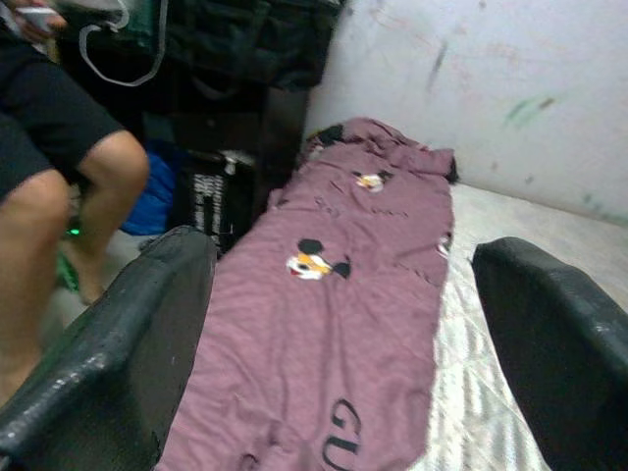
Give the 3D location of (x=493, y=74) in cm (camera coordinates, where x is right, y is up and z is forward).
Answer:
(51.3, 45.3, 113.9)

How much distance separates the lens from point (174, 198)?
4.086ft

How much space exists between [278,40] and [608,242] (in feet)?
3.253

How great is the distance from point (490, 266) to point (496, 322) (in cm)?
1.3

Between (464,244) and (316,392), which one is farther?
(464,244)

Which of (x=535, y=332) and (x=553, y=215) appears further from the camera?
(x=553, y=215)

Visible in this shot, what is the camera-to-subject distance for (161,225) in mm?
1360

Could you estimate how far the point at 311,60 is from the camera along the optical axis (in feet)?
3.287

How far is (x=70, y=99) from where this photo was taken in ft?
2.684

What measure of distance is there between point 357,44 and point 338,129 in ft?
0.853

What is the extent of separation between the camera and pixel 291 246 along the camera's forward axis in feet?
2.600

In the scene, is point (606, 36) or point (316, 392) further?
point (606, 36)

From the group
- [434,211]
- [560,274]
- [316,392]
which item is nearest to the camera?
[560,274]

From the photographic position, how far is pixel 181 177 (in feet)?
3.946

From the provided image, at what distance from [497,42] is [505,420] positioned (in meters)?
0.992

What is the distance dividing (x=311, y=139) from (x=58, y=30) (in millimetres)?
732

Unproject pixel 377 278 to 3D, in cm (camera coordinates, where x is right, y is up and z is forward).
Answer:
(11.4, -8.3, 72.1)

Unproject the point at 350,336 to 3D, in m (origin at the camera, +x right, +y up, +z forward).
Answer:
(0.055, -0.153, 0.591)

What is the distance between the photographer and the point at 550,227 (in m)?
1.075

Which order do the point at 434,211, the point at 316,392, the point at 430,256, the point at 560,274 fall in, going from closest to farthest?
the point at 560,274, the point at 316,392, the point at 430,256, the point at 434,211

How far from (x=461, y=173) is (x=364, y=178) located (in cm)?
38.9

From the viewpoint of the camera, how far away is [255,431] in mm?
444

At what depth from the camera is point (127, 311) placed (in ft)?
0.202
